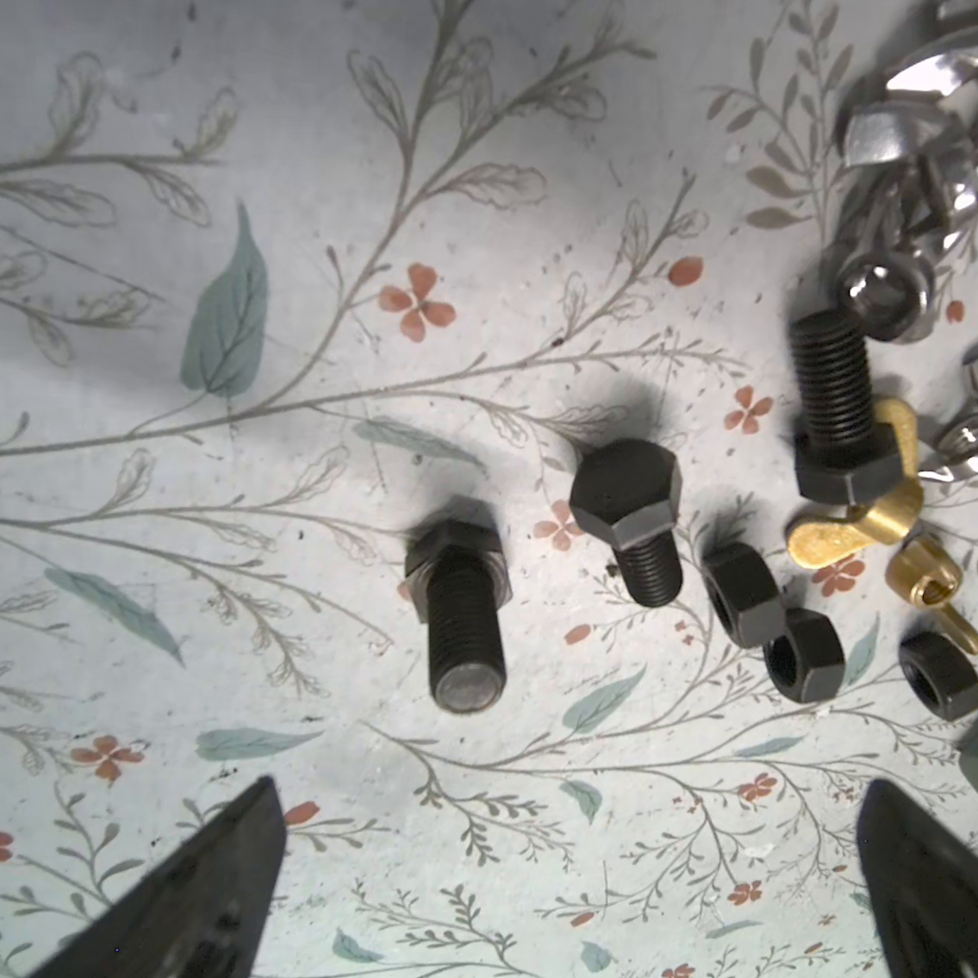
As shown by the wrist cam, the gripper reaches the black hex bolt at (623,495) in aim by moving up.
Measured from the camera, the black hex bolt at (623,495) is thirteen centimetres away.
